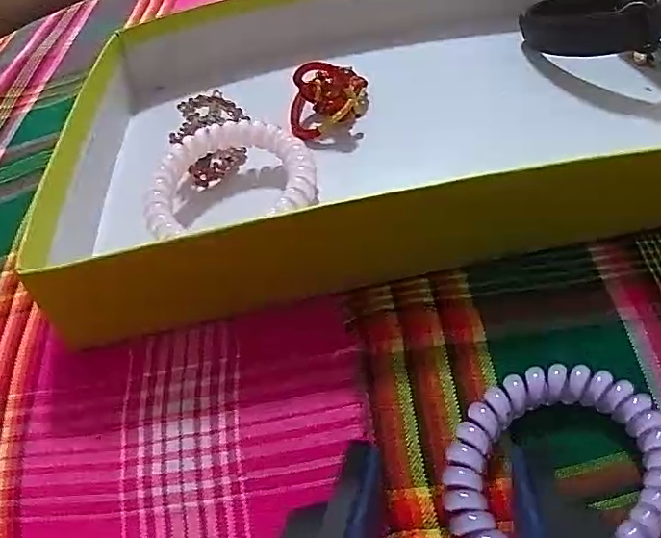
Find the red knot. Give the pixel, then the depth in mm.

(325,99), 206 mm

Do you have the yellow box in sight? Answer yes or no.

yes

